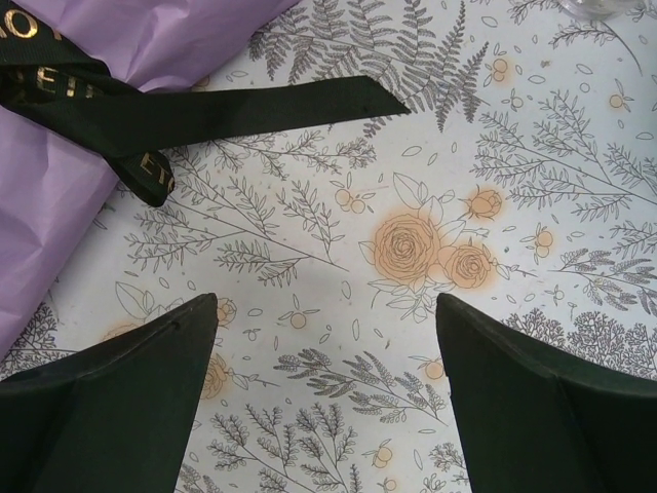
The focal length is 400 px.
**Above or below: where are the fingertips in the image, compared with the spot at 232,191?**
Below.

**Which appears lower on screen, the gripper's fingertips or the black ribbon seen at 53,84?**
The gripper's fingertips.

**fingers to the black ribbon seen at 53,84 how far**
About 13.7 centimetres.

